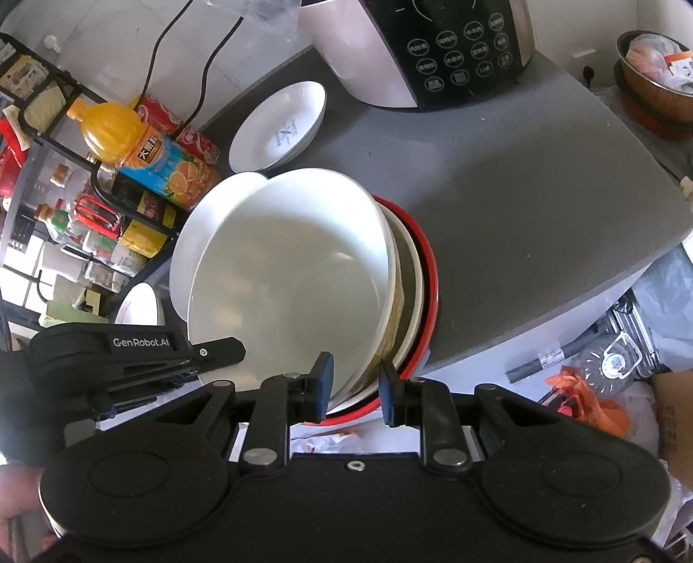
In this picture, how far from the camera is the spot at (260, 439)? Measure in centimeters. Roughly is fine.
About 6 cm.
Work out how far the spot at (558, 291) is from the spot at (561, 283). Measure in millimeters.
Close to 6 mm.
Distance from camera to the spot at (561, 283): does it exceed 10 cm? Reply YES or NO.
YES
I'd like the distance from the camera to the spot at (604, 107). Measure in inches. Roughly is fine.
I'd estimate 9 in.
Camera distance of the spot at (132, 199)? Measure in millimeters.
Around 395 mm.
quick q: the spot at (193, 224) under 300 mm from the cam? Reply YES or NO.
NO
